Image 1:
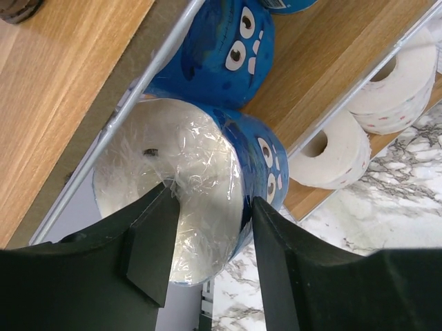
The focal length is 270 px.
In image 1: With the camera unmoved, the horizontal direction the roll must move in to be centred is left.
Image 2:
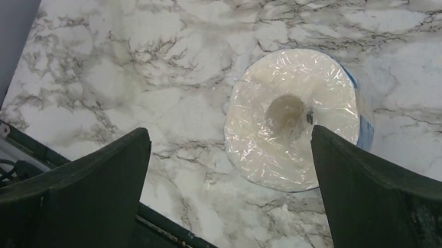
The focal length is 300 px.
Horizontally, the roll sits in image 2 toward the right.
